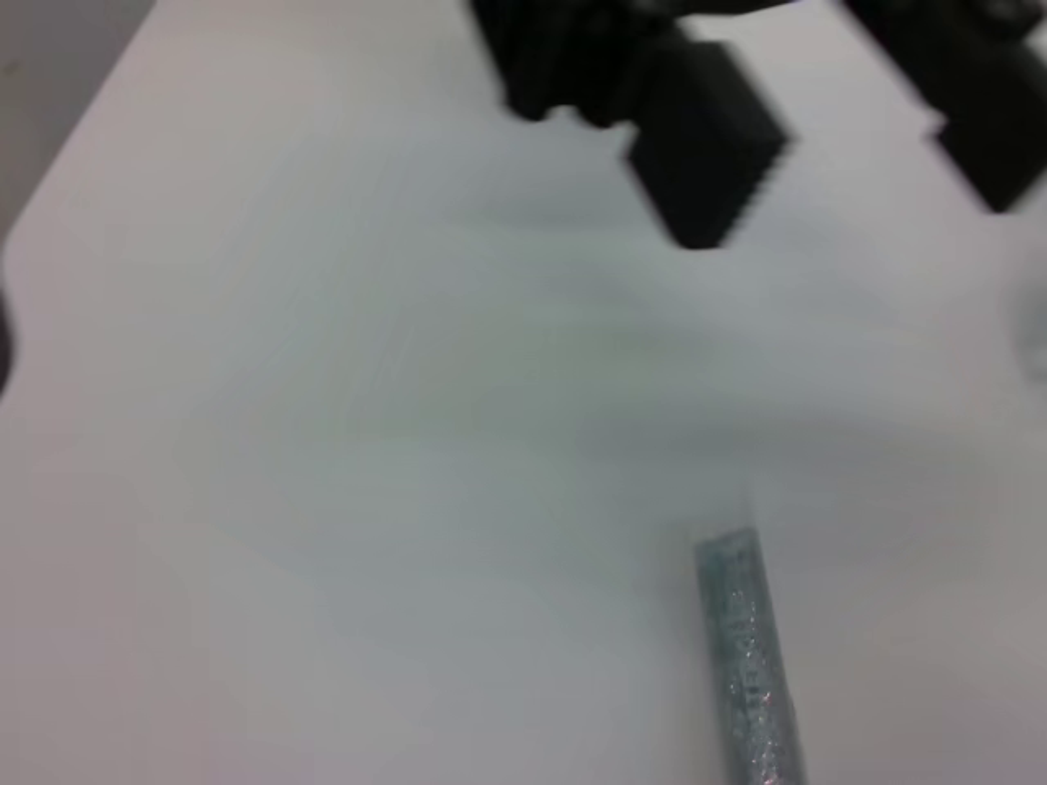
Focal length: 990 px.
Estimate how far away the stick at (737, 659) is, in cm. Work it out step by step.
Real size ≈ 1.6 cm
Edge pixels: (709, 664), (780, 652)
Size in pixels = √((780 − 709)² + (664 − 652)²) = 72 px
Depth = focal length × real size ÷ size in pixels = 990 × 1.6 ÷ 72 = 22.0 cm
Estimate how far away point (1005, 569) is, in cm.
24.6
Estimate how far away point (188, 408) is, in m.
0.266
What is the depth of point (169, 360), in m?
0.277
